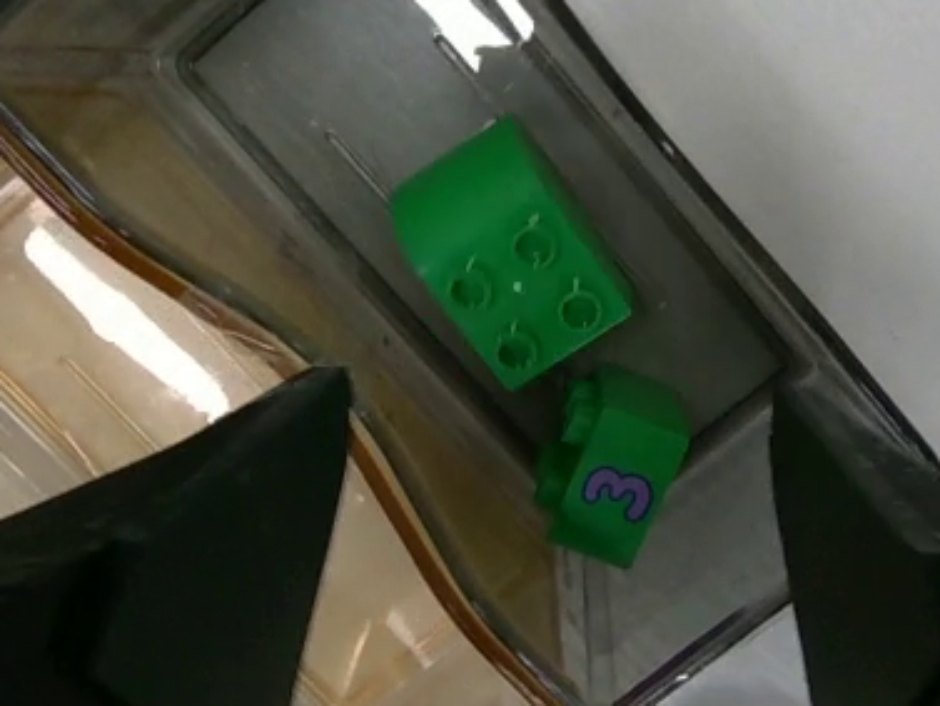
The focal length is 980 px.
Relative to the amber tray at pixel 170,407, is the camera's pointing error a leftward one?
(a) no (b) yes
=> a
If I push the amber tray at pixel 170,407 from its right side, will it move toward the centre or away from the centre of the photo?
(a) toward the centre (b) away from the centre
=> b
